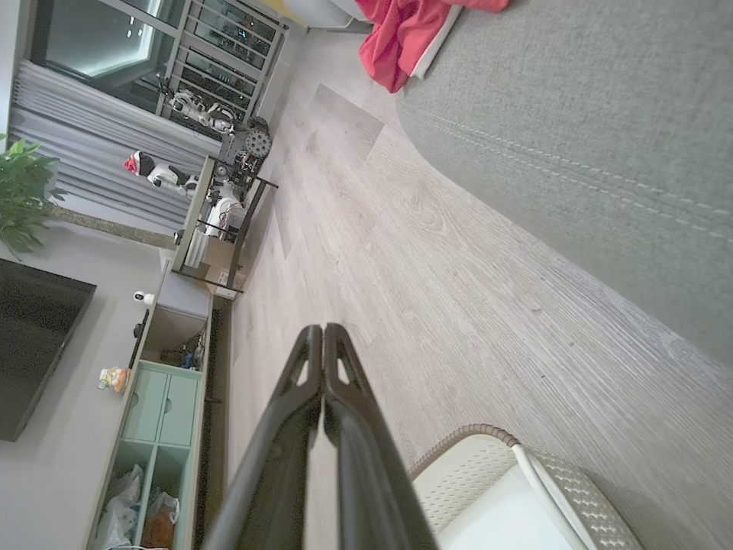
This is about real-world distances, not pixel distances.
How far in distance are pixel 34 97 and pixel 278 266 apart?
3077 mm

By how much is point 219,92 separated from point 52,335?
263.3 cm

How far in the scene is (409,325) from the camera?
2.801ft

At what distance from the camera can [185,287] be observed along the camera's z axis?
2.379 m

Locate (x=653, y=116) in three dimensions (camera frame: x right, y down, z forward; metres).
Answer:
(0.121, -0.067, 0.174)

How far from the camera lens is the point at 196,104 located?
9.765 ft

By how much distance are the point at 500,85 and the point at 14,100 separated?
4.334 metres

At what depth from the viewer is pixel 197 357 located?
2133 millimetres

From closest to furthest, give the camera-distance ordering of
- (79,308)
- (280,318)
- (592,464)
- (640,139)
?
(640,139), (592,464), (280,318), (79,308)

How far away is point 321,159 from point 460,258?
1175 millimetres

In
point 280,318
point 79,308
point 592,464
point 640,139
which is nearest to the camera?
point 640,139

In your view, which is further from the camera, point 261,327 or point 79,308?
point 79,308

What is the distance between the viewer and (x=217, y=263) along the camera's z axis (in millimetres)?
2391

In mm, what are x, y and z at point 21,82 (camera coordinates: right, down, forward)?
(-2954, -1669, 2885)

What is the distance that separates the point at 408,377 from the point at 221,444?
4.770ft

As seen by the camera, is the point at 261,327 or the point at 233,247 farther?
the point at 233,247

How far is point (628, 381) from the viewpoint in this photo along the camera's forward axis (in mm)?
481

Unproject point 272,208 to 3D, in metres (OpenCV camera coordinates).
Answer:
(-0.603, -0.424, 2.392)

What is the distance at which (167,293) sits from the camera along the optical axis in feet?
7.451

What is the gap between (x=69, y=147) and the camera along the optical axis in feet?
10.391

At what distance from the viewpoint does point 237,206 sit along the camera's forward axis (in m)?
3.040

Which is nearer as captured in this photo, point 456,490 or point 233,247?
point 456,490

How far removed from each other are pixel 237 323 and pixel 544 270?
1.991m
